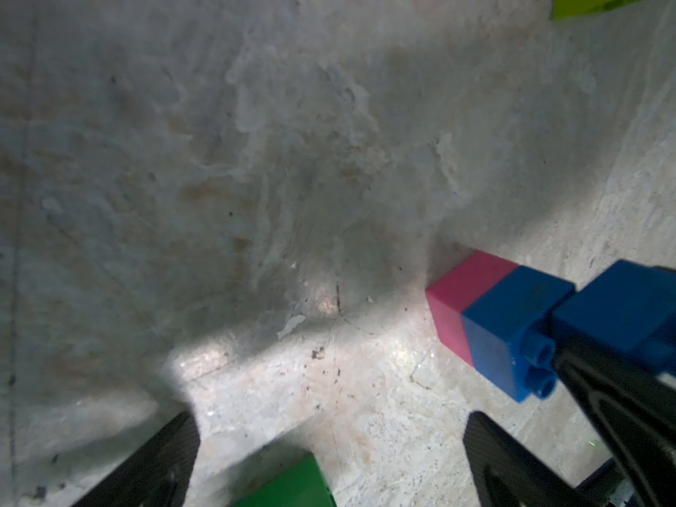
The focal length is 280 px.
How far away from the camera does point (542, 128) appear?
0.404 feet

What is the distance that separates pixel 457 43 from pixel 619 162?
0.402ft

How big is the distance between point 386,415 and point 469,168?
109 mm

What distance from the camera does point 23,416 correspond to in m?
0.07

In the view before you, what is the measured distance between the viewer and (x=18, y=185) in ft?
0.20

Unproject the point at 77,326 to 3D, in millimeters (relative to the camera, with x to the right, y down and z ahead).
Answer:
(-70, 18, 74)

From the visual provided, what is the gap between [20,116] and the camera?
0.194 ft

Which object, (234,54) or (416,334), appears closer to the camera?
(234,54)

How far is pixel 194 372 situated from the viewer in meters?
0.09

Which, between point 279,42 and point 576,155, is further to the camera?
point 576,155

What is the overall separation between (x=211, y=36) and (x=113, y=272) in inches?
2.42

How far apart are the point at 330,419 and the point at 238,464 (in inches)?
1.53

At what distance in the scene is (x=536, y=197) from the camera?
5.28 inches

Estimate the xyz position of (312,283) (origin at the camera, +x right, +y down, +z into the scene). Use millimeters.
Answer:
(-9, 10, 99)

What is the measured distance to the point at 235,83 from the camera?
0.07 meters

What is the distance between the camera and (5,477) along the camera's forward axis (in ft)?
0.25

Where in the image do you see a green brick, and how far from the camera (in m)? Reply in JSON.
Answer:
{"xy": [289, 483], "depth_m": 0.113}

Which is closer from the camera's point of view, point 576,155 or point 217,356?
point 217,356

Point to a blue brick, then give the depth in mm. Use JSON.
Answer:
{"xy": [510, 317], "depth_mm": 102}
